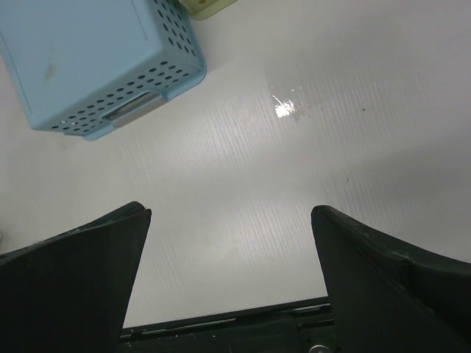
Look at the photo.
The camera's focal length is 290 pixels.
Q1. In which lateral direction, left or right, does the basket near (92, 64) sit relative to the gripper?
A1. left

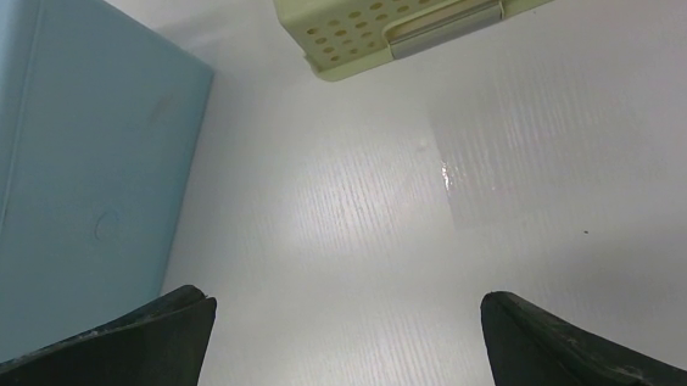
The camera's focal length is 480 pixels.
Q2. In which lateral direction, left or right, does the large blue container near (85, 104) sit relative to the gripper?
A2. left

